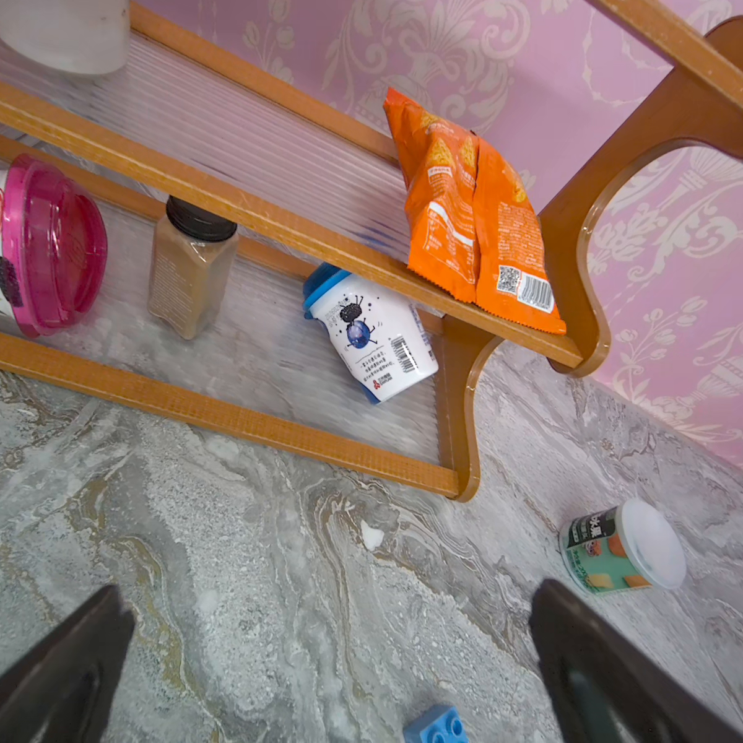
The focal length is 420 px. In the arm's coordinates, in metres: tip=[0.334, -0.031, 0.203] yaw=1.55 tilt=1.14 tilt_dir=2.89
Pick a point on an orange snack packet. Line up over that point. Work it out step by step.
Orange snack packet: at (437, 145)
Where the gripper would land: (178, 649)
Gap right in the image ≈ 0.065 m
Gap up in the image ≈ 0.227 m
Image right, in the arm's axes = (cos(yaw), sin(yaw)) = (cos(1.55), sin(1.55)) = (0.021, 1.000)
Image up, in the arm's axes = (-sin(yaw), cos(yaw)) = (-1.000, 0.021)
Move = gap right × image right + gap up × image up = 0.065 × (0.021, 1.000) + 0.227 × (-1.000, 0.021) = (-0.226, 0.070) m
Goal = tip + move = (0.334, -0.031) + (-0.226, 0.070) = (0.108, 0.039) m
Length of the move = √((-0.226)² + 0.070²) = 0.237 m
Lined up before the move (within 0.02 m)? 0.237 ≥ 0.02, so no
